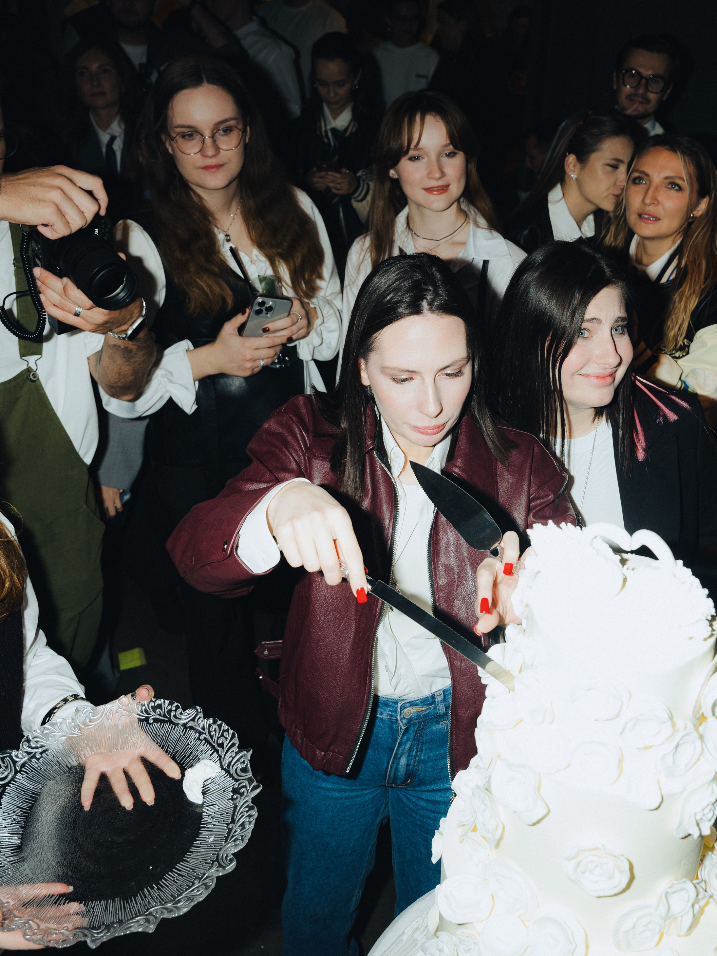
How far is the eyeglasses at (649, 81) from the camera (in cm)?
311.0
